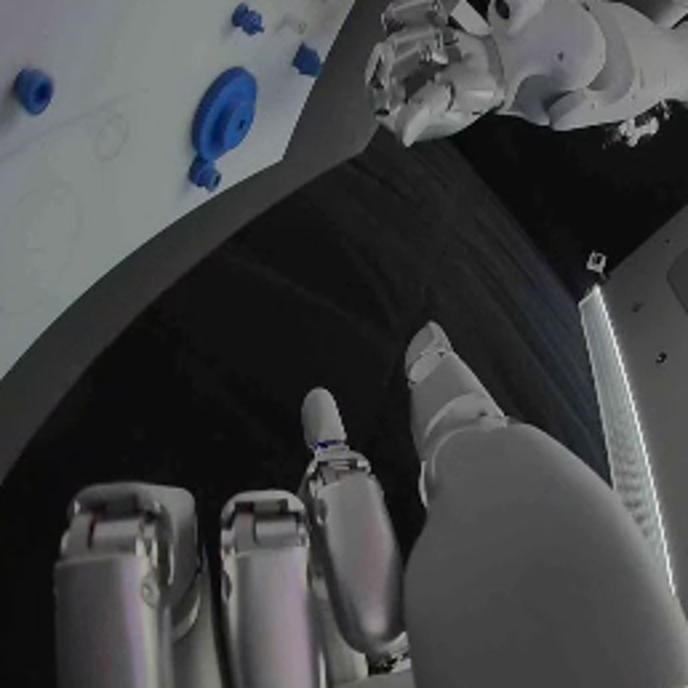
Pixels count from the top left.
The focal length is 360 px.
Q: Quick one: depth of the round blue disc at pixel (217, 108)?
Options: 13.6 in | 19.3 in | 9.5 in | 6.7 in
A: 9.5 in
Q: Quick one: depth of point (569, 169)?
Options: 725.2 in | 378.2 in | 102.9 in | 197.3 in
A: 102.9 in
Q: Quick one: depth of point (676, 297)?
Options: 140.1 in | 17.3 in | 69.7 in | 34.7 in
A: 69.7 in
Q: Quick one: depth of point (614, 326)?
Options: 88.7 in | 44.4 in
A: 88.7 in
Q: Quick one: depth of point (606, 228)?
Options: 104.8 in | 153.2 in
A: 104.8 in
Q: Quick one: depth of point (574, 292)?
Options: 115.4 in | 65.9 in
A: 115.4 in
